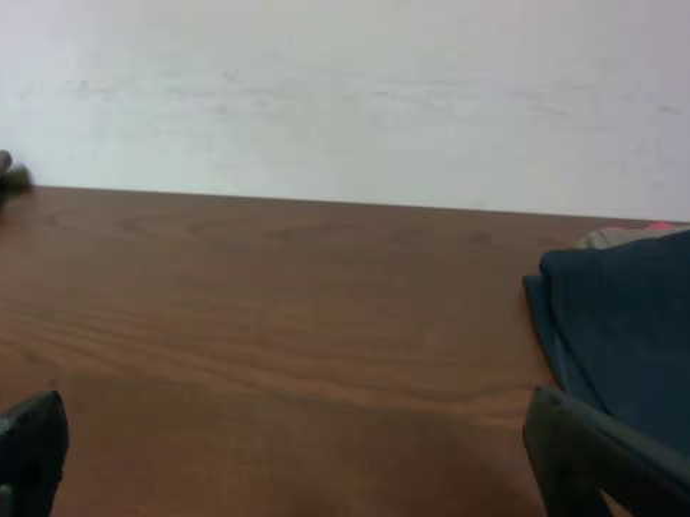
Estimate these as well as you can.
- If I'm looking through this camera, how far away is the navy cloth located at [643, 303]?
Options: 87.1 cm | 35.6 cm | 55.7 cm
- 35.6 cm
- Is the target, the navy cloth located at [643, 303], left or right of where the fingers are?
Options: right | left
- right
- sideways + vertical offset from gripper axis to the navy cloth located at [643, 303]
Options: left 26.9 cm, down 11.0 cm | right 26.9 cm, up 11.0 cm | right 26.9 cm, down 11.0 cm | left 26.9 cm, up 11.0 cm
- right 26.9 cm, down 11.0 cm
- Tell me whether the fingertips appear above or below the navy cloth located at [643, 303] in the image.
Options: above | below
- below
